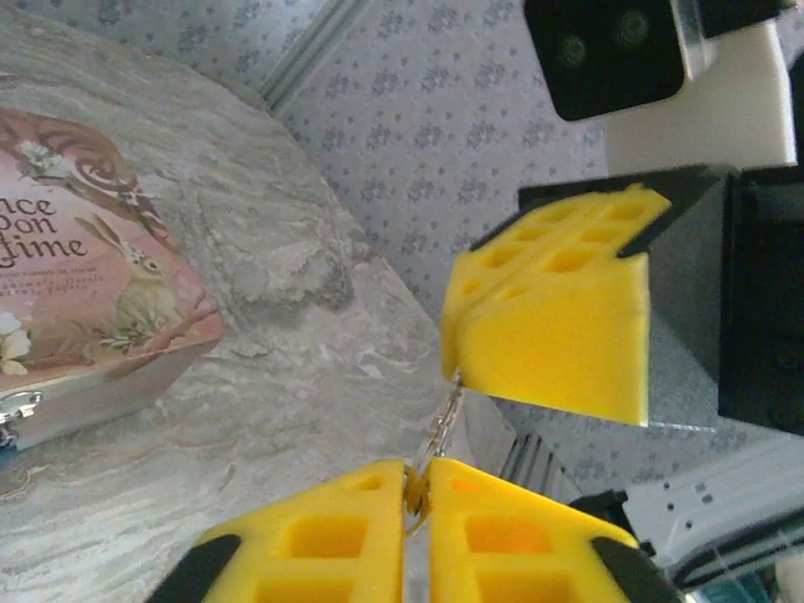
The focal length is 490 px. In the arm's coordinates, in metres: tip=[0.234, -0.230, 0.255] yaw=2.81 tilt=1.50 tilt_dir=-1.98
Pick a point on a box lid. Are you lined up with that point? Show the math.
Box lid: pixel (89, 270)
Going straight down, the gripper lands: below the image
Gap right in the image ≈ -0.095 m
Gap up in the image ≈ 0.169 m
Image right, in the arm's axes = (cos(yaw), sin(yaw)) = (cos(2.81), sin(2.81)) = (-0.946, 0.326)
Image up, in the arm's axes = (-sin(yaw), cos(yaw)) = (-0.326, -0.946)
Move = gap right × image right + gap up × image up = -0.095 × (-0.946, 0.326) + 0.169 × (-0.326, -0.946) = (0.035, -0.191) m
Target = tip + move = (0.234, -0.230) + (0.035, -0.191) = (0.269, -0.421) m
Length of the move = √(0.035² + (-0.191)²) = 0.194 m
Lined up (within 0.02 m)? 0.194 ≥ 0.02, so no
